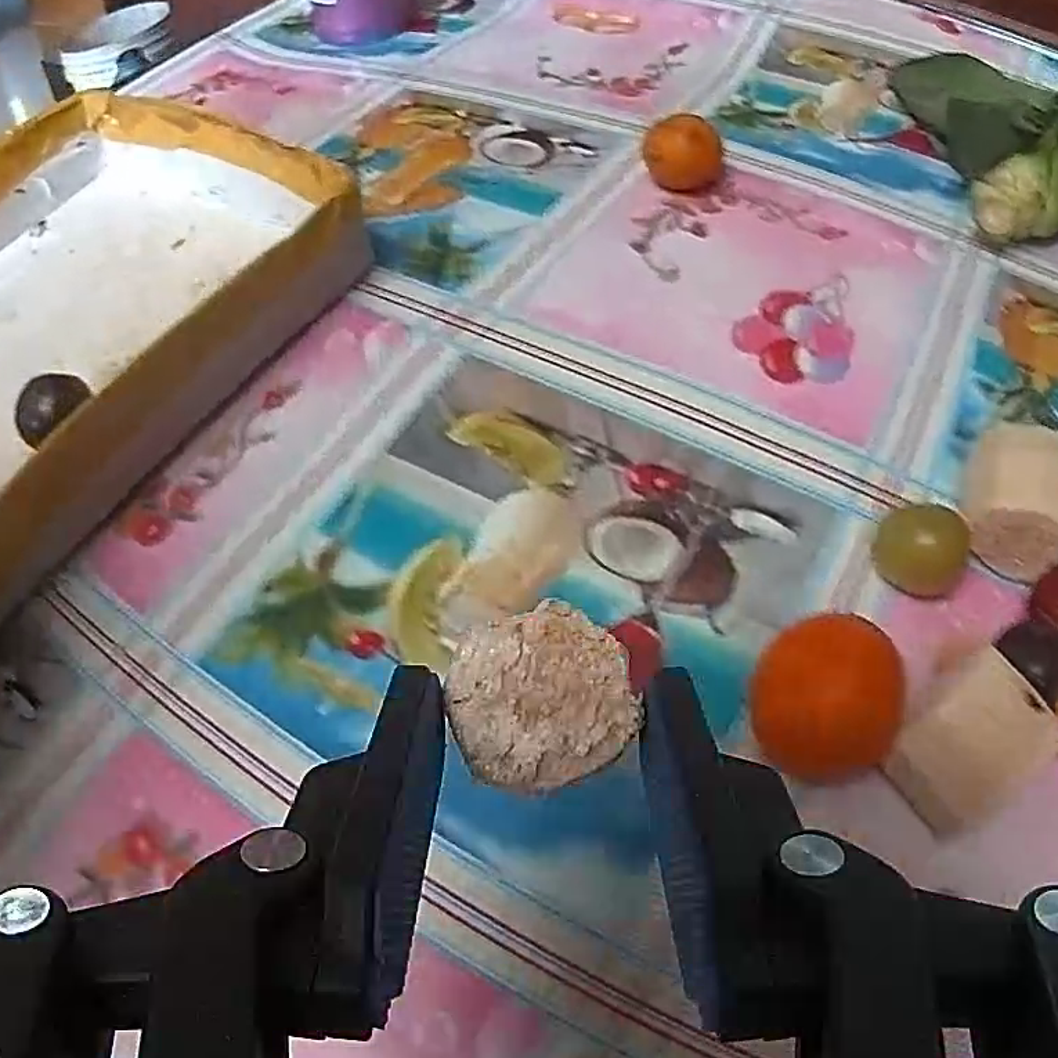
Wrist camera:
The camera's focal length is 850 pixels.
### Find the true width of the crumbly beige disc-shaped slice @ x=541, y=706.
(1) 2.6 cm (2) 1.5 cm
1

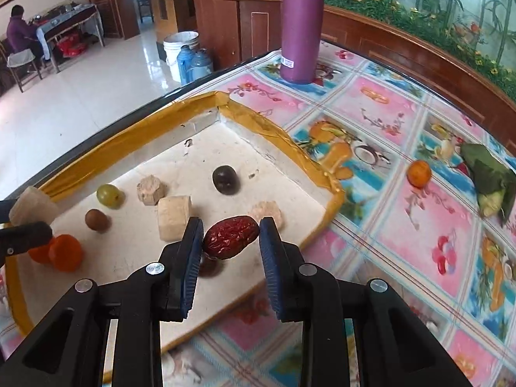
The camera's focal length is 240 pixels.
### Find the true width of the red date. Give it in centimeters.
2.0 cm

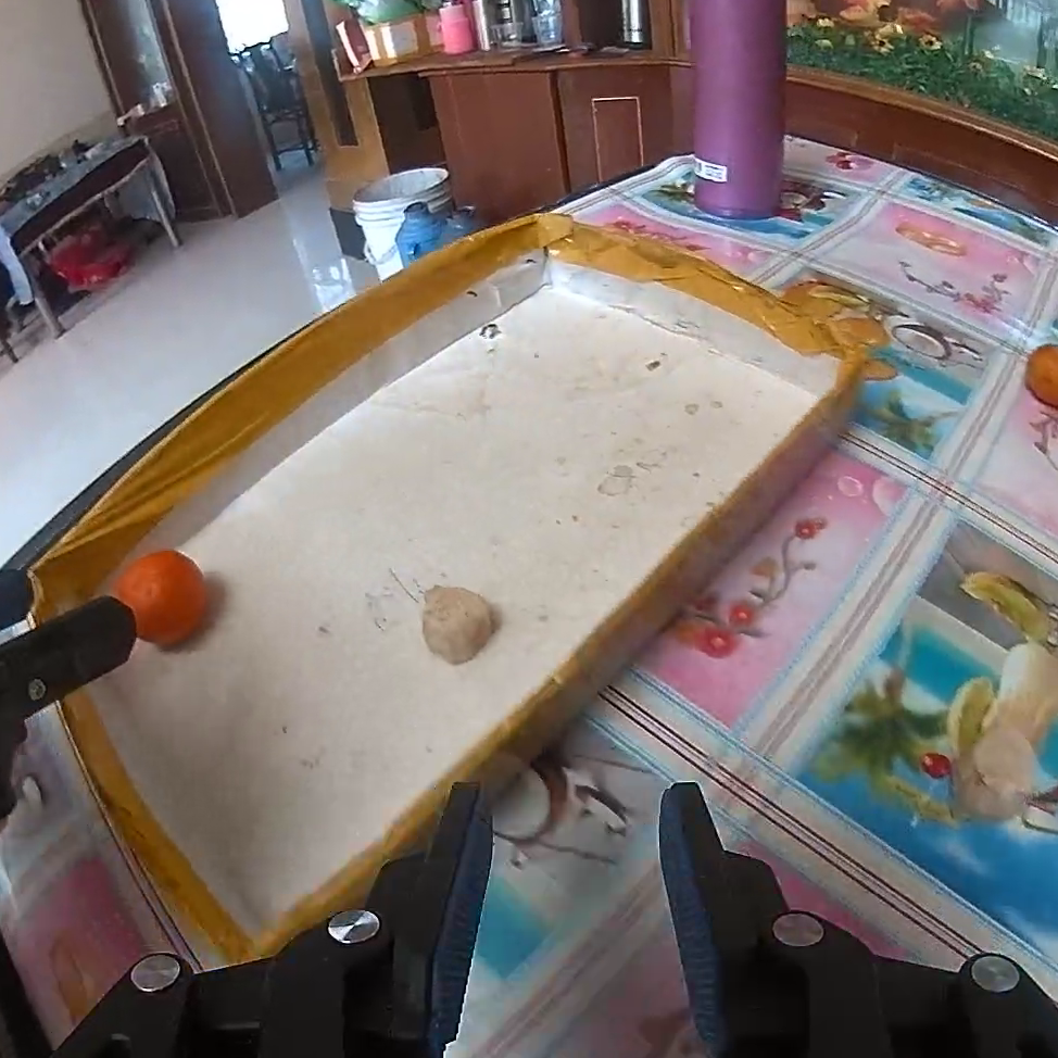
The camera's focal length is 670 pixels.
### Find the true width of the beige chunk @ x=455, y=616. Give it in centimeters.
2.2 cm

